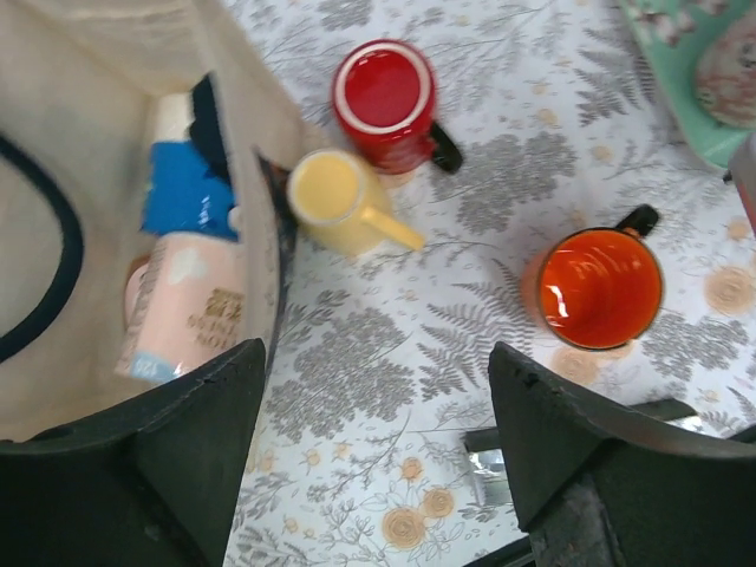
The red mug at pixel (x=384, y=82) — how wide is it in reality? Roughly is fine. 0.07 meters.
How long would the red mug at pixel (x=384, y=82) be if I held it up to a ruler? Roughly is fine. 0.11 meters.
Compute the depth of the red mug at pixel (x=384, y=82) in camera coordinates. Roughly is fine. 0.35 meters.
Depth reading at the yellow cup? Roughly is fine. 0.33 meters.
